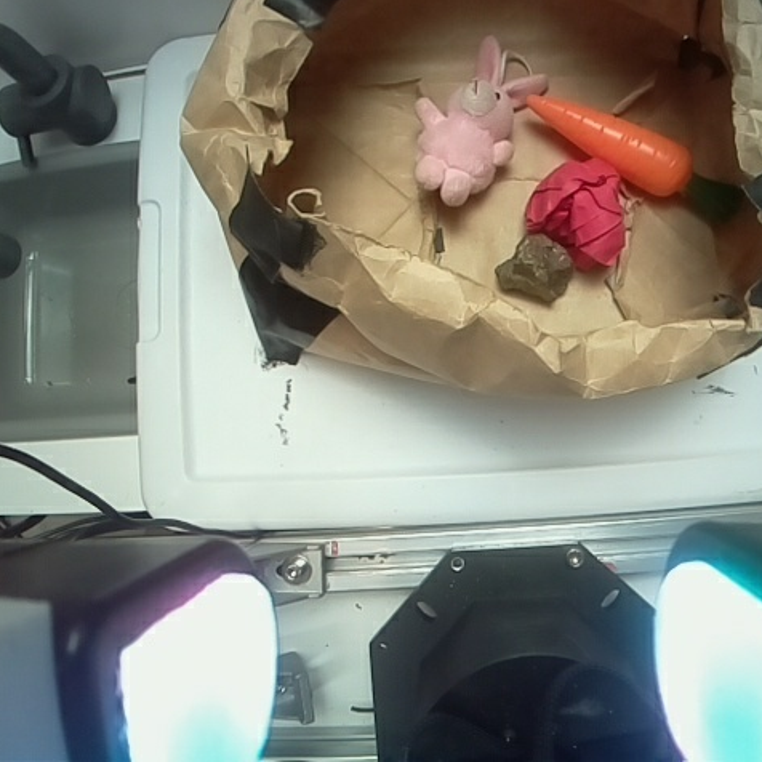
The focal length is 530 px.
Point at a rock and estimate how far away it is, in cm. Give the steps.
Pixel: (535, 269)
Opposite edges: (517, 294), (559, 246)
Size in pixels = sqrt((559 - 517)**2 + (294 - 246)**2) = 64 px
Actual size ~ 3.4 cm
Depth = focal length * actual size / size in pixels = 530 * 3.4 / 64 = 28.2 cm
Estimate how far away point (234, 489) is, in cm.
28.7
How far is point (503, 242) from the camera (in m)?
0.296
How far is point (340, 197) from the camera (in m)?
0.298
